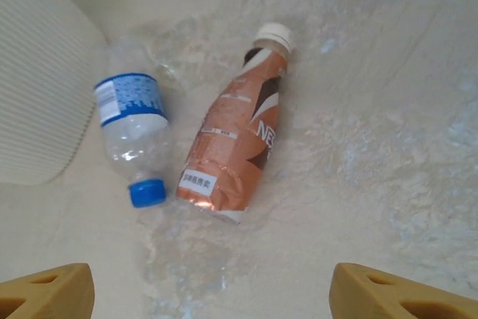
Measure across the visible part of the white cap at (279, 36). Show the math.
Actual span: about 2.8 cm
Edge pixels: (260, 29), (291, 40)
Span in pixels = sqrt((291 - 260)^2 + (40 - 29)^2) = 33 px
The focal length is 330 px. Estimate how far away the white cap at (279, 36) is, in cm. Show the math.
Depth = focal length * actual span / span in pixels = 330 * 2.8 / 33 = 28.0 cm
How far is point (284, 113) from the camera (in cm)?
28.2
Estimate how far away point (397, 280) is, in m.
0.079
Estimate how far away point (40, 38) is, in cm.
28.4
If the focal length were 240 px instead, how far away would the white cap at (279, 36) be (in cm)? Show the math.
Depth = focal length * actual span / span in pixels = 240 * 2.8 / 33 = 20.4 cm
